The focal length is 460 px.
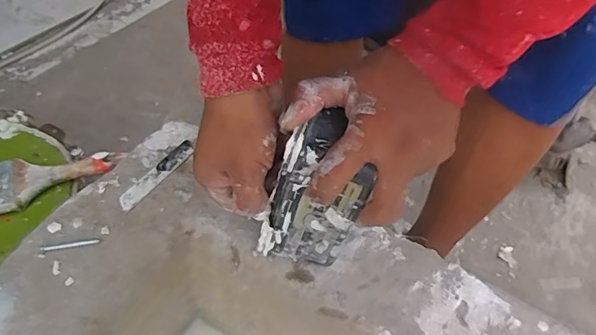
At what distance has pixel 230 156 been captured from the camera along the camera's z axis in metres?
0.315

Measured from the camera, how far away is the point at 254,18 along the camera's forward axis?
30.2 centimetres

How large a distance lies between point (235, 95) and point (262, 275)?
0.592 ft

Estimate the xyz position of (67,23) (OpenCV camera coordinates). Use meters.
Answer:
(-0.556, -0.347, 1.072)

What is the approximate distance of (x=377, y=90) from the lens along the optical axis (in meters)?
0.309

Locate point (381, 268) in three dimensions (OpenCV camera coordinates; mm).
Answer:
(71, 88, 414)

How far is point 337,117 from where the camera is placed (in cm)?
33.3

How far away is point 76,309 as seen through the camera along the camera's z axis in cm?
35.5

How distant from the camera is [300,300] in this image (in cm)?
40.7

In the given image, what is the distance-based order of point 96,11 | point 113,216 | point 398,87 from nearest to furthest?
1. point 398,87
2. point 113,216
3. point 96,11

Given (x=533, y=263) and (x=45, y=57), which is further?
(x=45, y=57)

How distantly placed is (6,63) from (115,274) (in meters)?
0.821

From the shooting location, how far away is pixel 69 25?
1.073 m

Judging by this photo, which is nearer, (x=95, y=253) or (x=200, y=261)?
(x=95, y=253)

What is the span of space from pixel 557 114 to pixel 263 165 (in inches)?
13.39

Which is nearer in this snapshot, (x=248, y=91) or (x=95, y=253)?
(x=248, y=91)

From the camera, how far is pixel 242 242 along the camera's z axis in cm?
41.7

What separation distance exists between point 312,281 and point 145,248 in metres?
0.148

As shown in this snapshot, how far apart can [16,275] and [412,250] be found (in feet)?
1.117

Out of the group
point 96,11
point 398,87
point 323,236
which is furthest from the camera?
point 96,11

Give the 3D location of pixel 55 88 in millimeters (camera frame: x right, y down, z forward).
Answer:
(-510, -165, 933)

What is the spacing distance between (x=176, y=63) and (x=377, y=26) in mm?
551

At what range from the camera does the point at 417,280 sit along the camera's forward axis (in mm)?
411
